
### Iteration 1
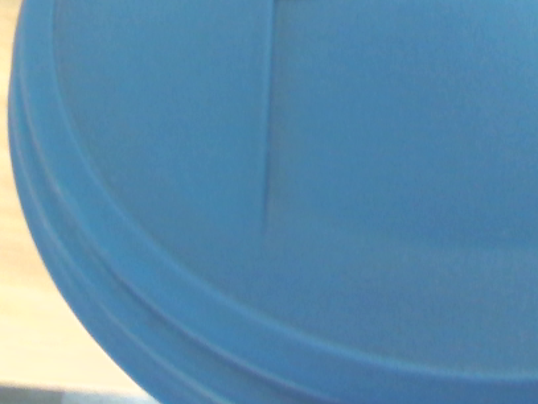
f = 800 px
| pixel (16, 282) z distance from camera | 42.7 centimetres |
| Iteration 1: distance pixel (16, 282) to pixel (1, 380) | 5.1 centimetres |

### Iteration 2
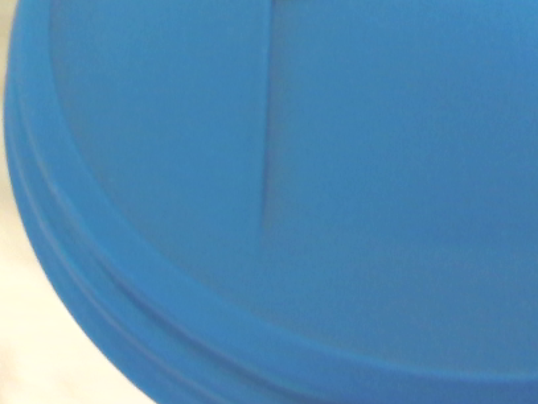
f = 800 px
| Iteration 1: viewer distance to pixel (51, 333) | 42.4 centimetres |
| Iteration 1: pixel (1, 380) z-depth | 42.0 centimetres |
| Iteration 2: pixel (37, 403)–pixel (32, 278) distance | 5.6 centimetres |
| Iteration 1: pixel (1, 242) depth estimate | 43.0 centimetres |
